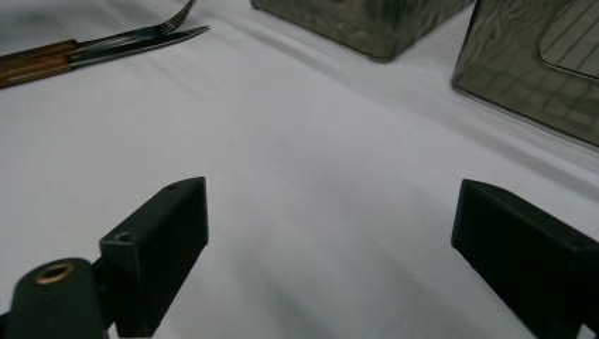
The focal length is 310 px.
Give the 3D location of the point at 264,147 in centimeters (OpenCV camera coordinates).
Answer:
(-1.9, -1.2, 16.7)

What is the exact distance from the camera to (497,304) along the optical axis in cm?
10.8

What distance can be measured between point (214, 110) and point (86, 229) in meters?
0.092

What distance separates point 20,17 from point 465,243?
0.428m

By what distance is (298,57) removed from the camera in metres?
0.217

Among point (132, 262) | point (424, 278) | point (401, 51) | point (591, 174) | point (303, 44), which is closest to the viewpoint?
point (132, 262)

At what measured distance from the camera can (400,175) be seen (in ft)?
0.481

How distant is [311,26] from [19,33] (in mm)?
275

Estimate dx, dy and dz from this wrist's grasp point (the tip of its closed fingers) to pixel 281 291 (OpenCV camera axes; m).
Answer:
(-0.016, 0.041, 0.006)

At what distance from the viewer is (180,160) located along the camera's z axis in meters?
0.167

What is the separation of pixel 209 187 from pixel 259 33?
14.9cm

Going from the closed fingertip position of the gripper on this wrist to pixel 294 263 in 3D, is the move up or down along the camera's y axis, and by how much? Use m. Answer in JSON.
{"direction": "down", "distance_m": 0.032}

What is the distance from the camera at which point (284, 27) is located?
24.5cm

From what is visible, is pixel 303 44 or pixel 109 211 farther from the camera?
pixel 303 44

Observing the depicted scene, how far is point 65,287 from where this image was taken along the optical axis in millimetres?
54

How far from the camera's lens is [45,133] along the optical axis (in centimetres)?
19.2

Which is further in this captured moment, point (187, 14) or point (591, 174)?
point (187, 14)

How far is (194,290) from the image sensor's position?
0.122 metres

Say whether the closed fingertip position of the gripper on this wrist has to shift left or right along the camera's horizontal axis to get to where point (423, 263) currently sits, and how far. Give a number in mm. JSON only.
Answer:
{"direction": "right", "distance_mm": 40}

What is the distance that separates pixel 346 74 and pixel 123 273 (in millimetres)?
175

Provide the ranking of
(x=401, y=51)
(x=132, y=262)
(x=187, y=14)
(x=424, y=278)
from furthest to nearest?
1. (x=187, y=14)
2. (x=401, y=51)
3. (x=424, y=278)
4. (x=132, y=262)

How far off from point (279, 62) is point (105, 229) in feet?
0.484

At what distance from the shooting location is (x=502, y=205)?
75 millimetres

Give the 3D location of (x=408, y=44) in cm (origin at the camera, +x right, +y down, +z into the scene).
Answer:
(7.5, -8.5, 20.9)

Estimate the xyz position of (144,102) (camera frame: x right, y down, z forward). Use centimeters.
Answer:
(-10.2, -4.4, 20.2)

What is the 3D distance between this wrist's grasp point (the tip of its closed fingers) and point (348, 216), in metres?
0.030

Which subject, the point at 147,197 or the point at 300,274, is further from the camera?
the point at 147,197
